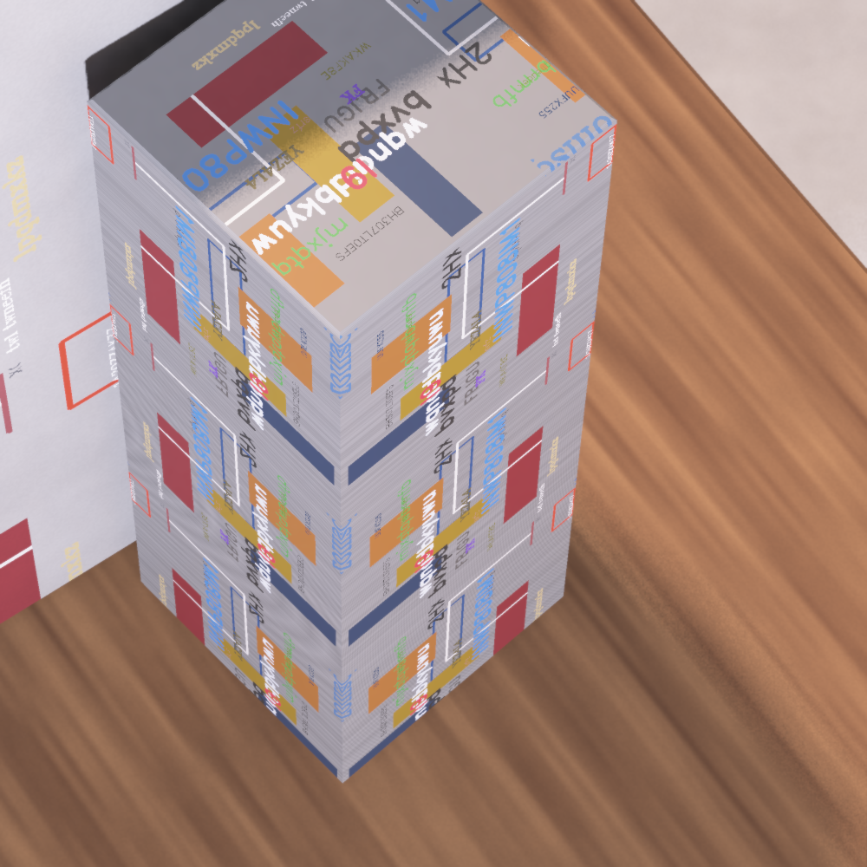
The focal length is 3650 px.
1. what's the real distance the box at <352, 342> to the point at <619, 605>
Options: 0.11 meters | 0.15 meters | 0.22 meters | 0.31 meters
0.22 meters
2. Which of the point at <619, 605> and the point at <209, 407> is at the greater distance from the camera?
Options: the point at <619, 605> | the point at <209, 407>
the point at <619, 605>
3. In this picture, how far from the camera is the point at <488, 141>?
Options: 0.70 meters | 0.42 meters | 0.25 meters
0.70 meters
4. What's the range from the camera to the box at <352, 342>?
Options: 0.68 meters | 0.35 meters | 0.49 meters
0.68 meters
